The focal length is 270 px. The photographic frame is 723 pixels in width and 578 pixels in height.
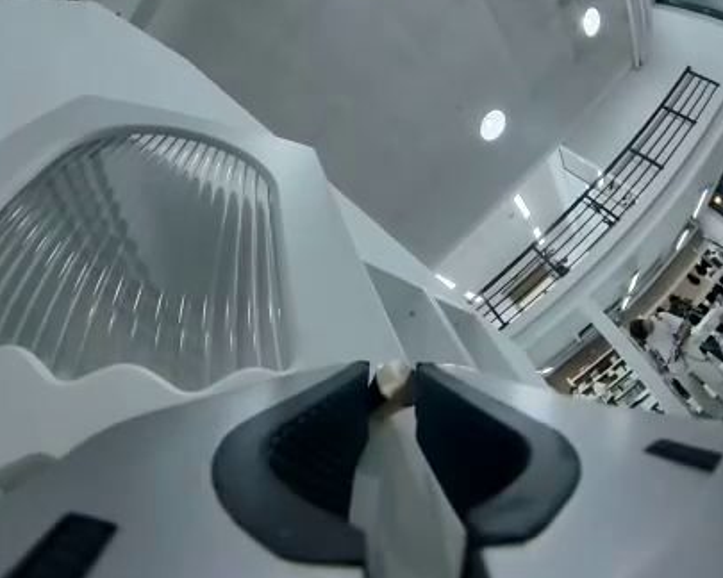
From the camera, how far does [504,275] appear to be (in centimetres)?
513.0

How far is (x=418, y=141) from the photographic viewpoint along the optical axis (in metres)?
4.454

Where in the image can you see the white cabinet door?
(115, 264)

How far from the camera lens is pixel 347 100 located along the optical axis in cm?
366.8

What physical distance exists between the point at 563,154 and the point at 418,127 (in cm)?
328.7

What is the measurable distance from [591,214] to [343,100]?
507.7 cm

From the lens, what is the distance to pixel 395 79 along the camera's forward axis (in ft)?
11.393

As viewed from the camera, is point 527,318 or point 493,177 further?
point 493,177

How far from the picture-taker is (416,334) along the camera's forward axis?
618 mm

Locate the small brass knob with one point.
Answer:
(388, 384)

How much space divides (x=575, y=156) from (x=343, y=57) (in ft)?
15.728

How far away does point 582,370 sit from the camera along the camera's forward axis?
6139 millimetres

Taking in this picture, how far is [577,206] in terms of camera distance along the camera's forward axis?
13.684ft

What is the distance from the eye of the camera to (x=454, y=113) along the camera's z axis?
4046 millimetres

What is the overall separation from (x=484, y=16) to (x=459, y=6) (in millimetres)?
509

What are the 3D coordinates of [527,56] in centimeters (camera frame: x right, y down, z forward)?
(300.8, -413.6, 319.7)

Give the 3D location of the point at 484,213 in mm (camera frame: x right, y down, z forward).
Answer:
(2882, -1714, 5723)

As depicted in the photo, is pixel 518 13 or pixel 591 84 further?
pixel 591 84

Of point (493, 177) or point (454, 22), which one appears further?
point (493, 177)
